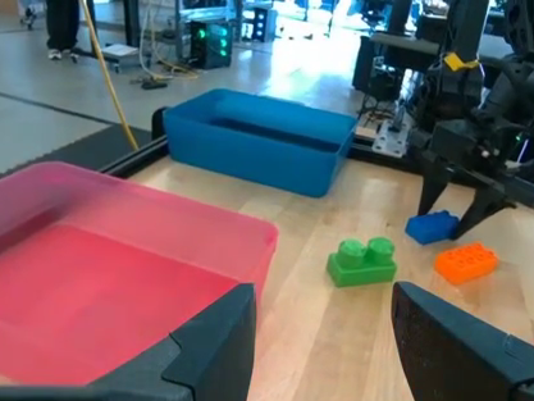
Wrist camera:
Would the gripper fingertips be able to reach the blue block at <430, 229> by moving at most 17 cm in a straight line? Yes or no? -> No.
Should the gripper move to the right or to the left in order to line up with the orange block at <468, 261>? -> Right.
